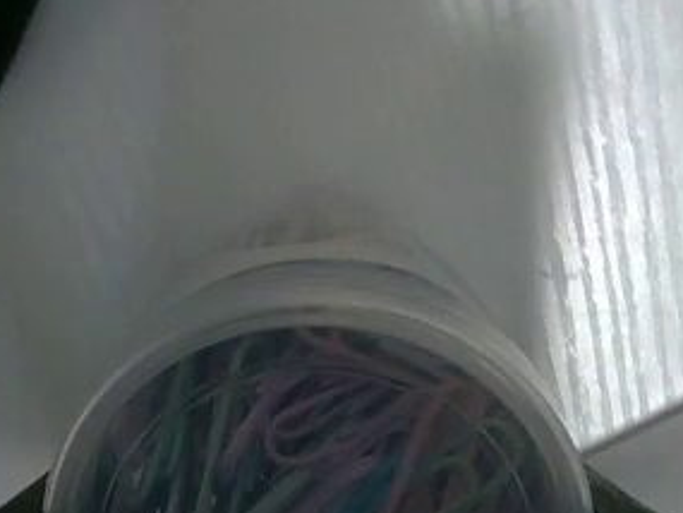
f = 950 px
Operator: Where along the depth axis is the spot at (x=219, y=130), counting from the camera?
A. 42 mm
B. 76 mm
C. 244 mm
D. 136 mm
Robot: D
Operator: What depth does the camera see the spot at (x=439, y=97) at?
A. 37 mm
B. 134 mm
C. 71 mm
Robot: B
Operator: Can you tell how far the spot at (x=231, y=459) is from the camera?
A. 107 mm
B. 68 mm
Robot: A
Operator: Work out how far the spot at (x=590, y=430) is from the camera's viewpoint.
A. 107 mm
B. 152 mm
Robot: B
Operator: the camera and the spot at (x=29, y=39) more than 80 mm apart?
A. No
B. Yes
Robot: B
Operator: Length of the straight line joining the spot at (x=219, y=130) and the spot at (x=590, y=430)?
A. 44 mm
B. 76 mm
Robot: B
